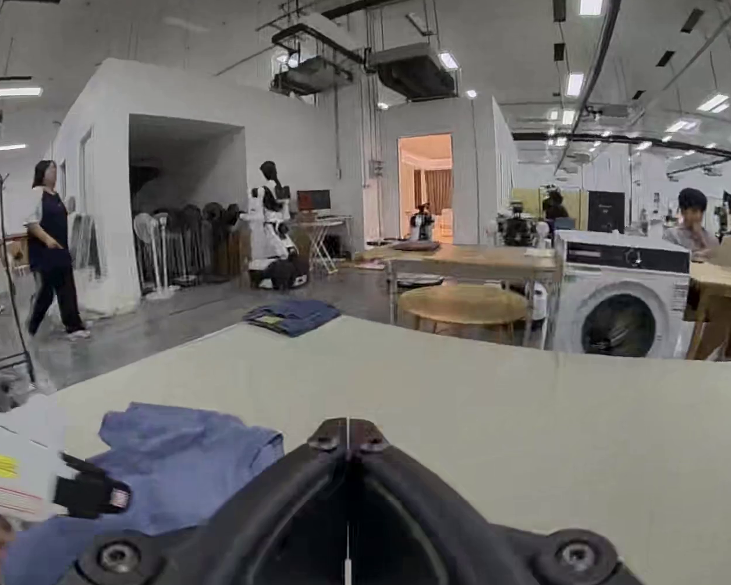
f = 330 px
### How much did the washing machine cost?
Can't tell from the photo

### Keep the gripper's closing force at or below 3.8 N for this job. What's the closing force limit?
The closing force limit is 3.8 N.

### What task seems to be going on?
Handling or folding clothes

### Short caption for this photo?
Gripper over a table in a workshop

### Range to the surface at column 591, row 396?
0.62m

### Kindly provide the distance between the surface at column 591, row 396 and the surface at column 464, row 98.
6.26m

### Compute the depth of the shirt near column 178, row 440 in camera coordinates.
0.47m

